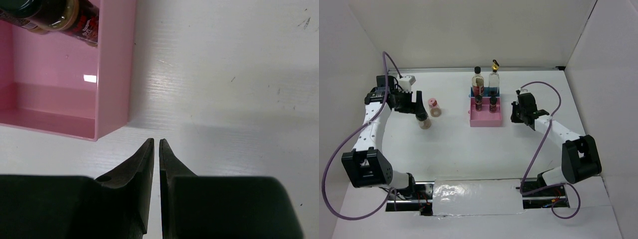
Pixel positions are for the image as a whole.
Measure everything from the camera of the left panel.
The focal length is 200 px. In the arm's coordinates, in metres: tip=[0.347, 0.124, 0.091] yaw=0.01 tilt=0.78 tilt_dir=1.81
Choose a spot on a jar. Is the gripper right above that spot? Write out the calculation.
Jar: at (54, 13)
Where the gripper would land: (173, 127)
Offset right in the picture ≈ -0.068 m
Offset up in the picture ≈ 0.093 m
Picture right, in the arm's axes = (cos(yaw), sin(yaw)) = (cos(0.01), sin(0.01)) = (1.000, 0.010)
Picture up, in the arm's axes = (-sin(yaw), cos(yaw)) = (-0.010, 1.000)
Move = offset right × picture right + offset up × picture up = -0.068 × (1.000, 0.010) + 0.093 × (-0.010, 1.000) = (-0.069, 0.092) m
Target = tip + move = (0.347, 0.124) + (-0.069, 0.092) = (0.278, 0.216) m
Length of the move = √((-0.069)² + 0.092²) = 0.115 m
Lined up (within 0.02 m)? 0.115 ≥ 0.02, so no
